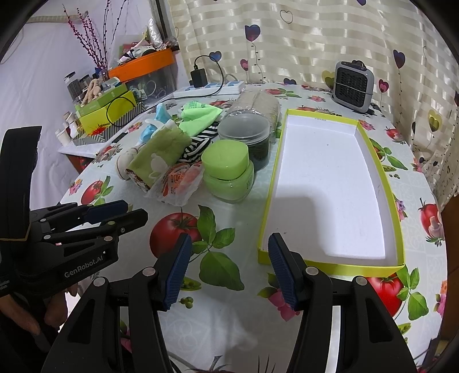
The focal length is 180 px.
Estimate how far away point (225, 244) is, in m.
0.180
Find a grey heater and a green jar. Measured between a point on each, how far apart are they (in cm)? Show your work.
Grey heater: pixel (352, 88), depth ~ 31.8 cm
Green jar: pixel (228, 167), depth ~ 17.1 cm
Gap in the image plane ~ 41.3 cm
Depth gap = 31.8 - 17.1 = 14.7 cm
Straight-line distance = sqrt(gap in the image plane**2 + depth gap**2) = sqrt(41.3**2 + 14.7**2) = 43.8 cm
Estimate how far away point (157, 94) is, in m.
0.619
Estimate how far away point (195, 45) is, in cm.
49.1
